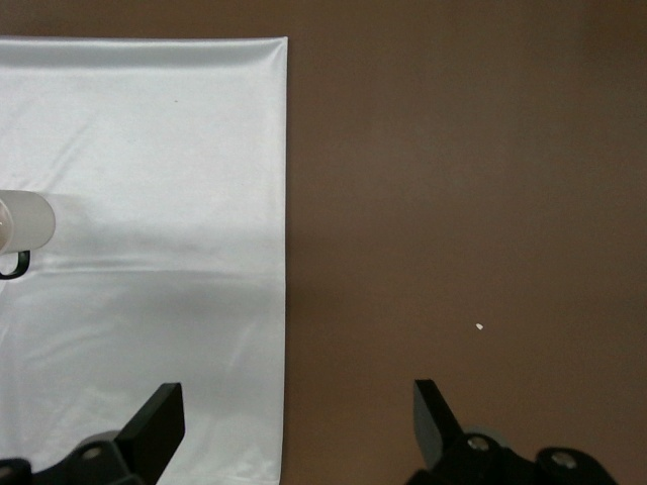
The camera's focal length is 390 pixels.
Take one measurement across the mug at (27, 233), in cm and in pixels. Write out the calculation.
Actual size ≈ 11.3 cm
Edges: (27, 192), (27, 268)
Apparent size = 268 - 192 = 76 px
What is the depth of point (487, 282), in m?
0.577
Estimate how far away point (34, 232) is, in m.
0.537
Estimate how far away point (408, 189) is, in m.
0.564
